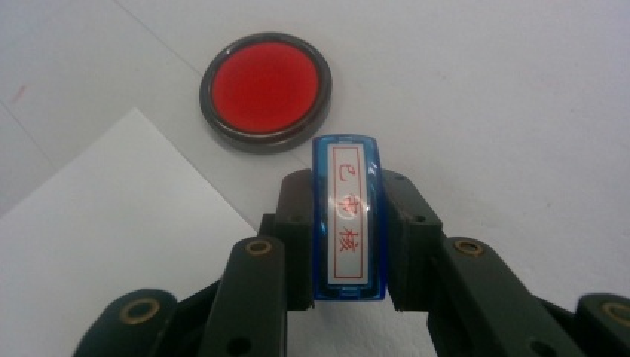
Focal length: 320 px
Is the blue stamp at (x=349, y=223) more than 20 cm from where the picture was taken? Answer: No
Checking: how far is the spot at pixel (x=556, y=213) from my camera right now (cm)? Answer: 14.6 cm
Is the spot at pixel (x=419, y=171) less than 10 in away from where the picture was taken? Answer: Yes
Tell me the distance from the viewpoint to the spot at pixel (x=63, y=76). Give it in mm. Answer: 195 mm
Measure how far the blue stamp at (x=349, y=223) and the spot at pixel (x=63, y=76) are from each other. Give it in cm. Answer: 20.7 cm
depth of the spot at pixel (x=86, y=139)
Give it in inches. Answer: 7.0 in
